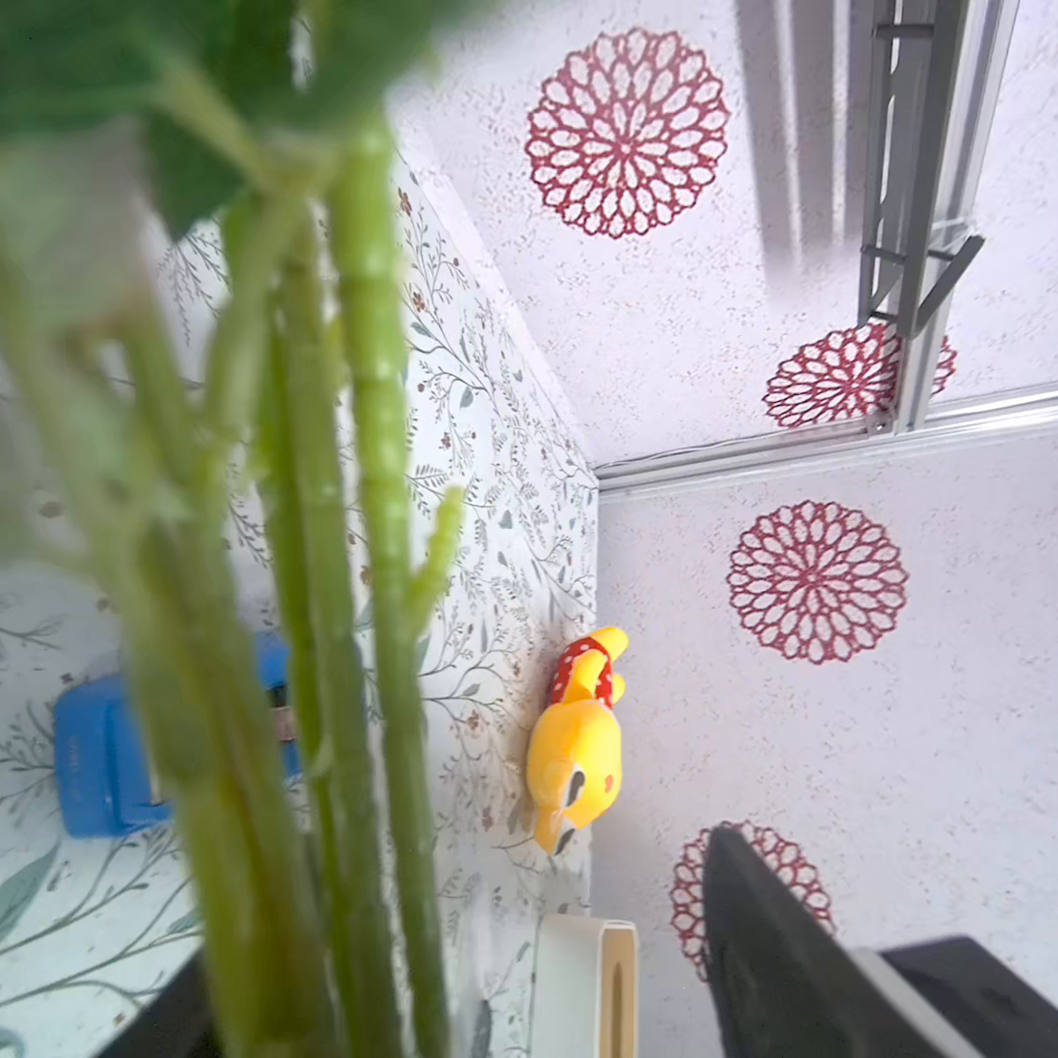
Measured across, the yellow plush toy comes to 3 inches.
